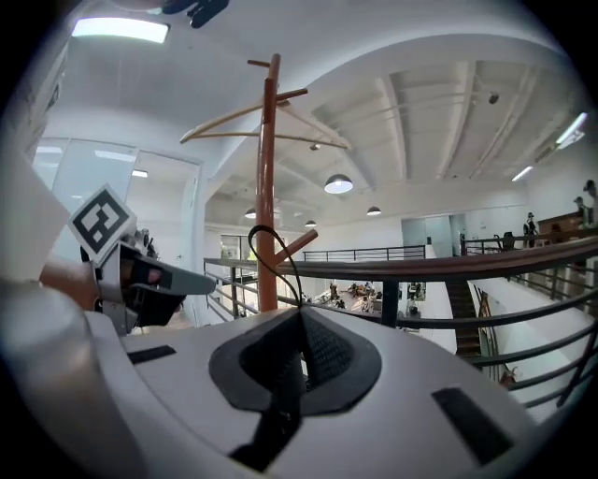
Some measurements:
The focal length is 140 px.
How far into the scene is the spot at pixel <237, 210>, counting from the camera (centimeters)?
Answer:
500.1 centimeters.
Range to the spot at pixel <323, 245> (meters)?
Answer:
6.712 meters.
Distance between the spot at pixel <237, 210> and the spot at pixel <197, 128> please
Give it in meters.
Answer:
5.253 meters.
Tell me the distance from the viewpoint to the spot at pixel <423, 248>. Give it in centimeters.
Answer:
399.9 centimeters.
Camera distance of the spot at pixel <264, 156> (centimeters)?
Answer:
24.1 centimeters.
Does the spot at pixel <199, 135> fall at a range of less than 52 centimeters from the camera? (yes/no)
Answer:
Yes.
